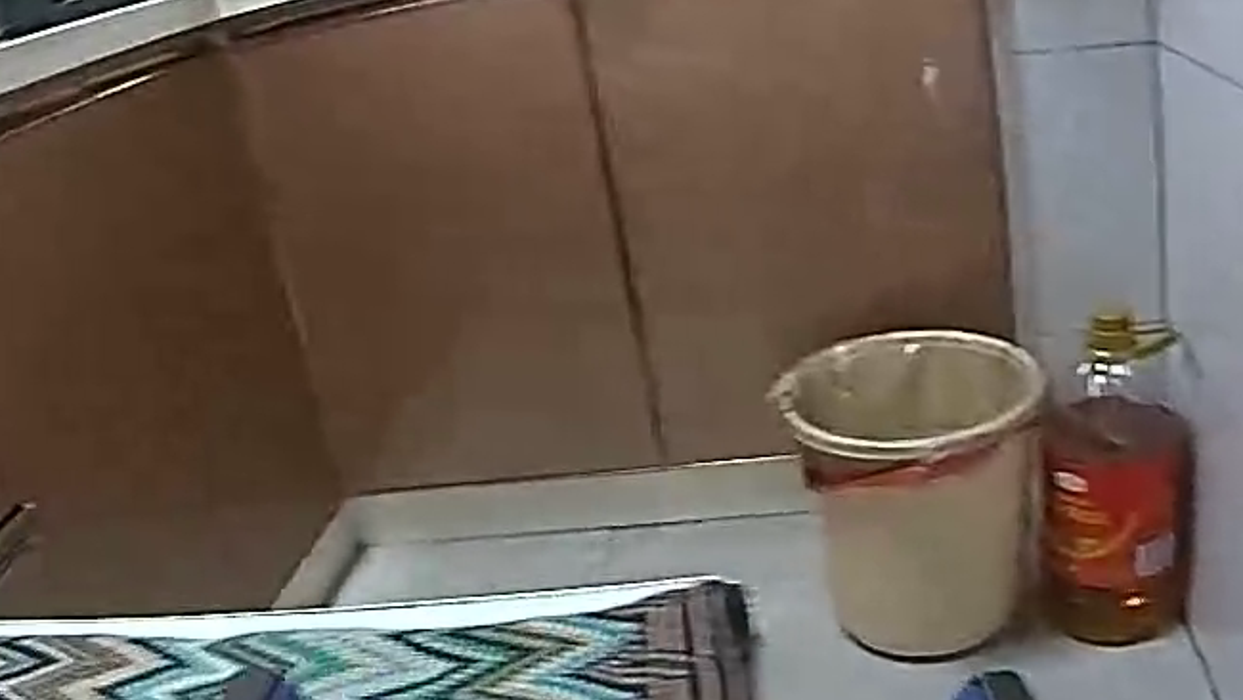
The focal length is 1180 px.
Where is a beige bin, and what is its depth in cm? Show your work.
Position in the image: (960, 393)
Edge pixels: (820, 522), (1033, 459)
Apparent span = √((1033 - 820)² + (522 - 459)²) = 222 px
Actual span ≈ 22.3 cm
Distance = focal length × actual span / apparent span = 1180 × 22.3 / 222 = 118.5 cm
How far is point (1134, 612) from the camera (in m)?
1.146
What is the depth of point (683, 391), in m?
1.483
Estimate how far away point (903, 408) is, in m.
1.292
